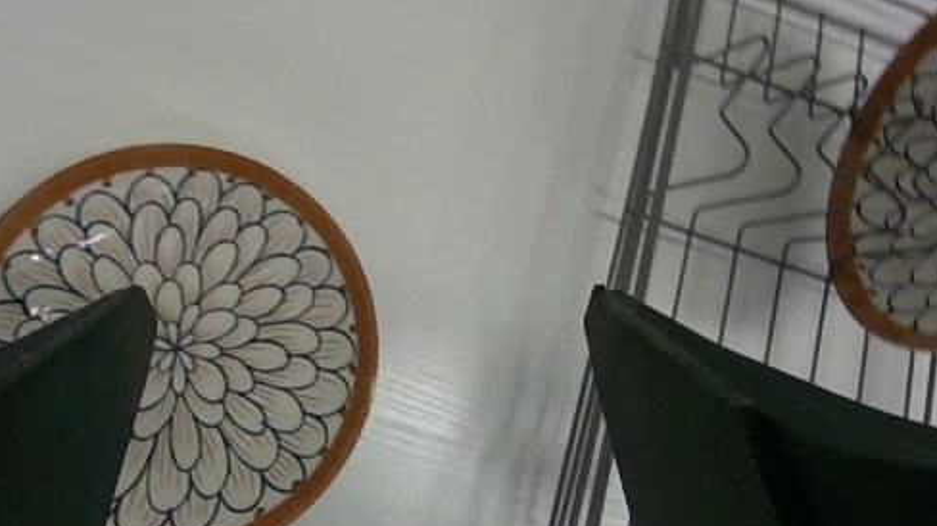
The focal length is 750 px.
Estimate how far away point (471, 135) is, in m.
0.446
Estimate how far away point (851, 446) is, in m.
0.069
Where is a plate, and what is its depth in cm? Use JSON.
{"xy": [262, 371], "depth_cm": 39.3}
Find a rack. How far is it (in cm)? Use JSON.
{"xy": [782, 31], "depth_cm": 49.3}
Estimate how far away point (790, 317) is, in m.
0.454
